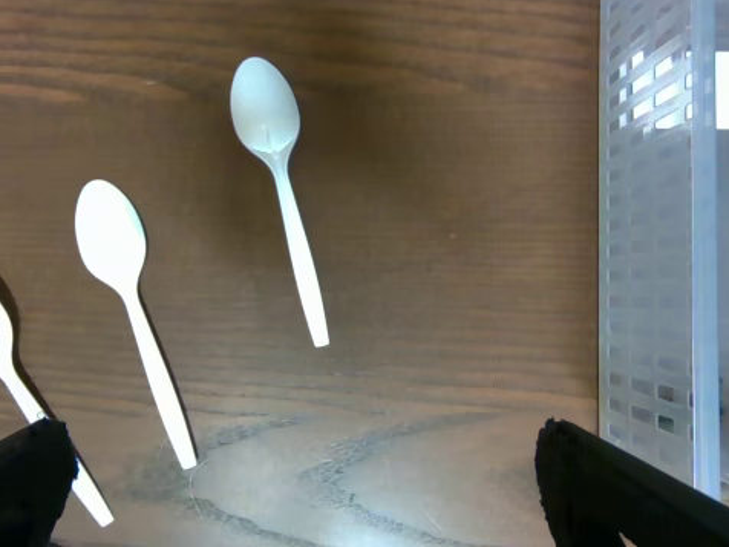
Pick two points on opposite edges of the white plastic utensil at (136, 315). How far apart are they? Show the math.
Physical size ≈ 16.9 cm
Edges: (92, 181), (187, 467)
Size in the image = √((187 − 92)² + (467 − 181)²) = 301 px
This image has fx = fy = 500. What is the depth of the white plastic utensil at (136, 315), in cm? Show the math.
Depth = focal length × physical size ÷ size in the image = 500 × 16.9 ÷ 301 = 28.1 cm
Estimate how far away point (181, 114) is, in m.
0.28
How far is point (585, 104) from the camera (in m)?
0.28
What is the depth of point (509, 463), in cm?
27.1
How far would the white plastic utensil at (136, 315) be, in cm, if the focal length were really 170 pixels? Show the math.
Depth = focal length × physical size ÷ size in the image = 170 × 16.9 ÷ 301 = 9.5 cm
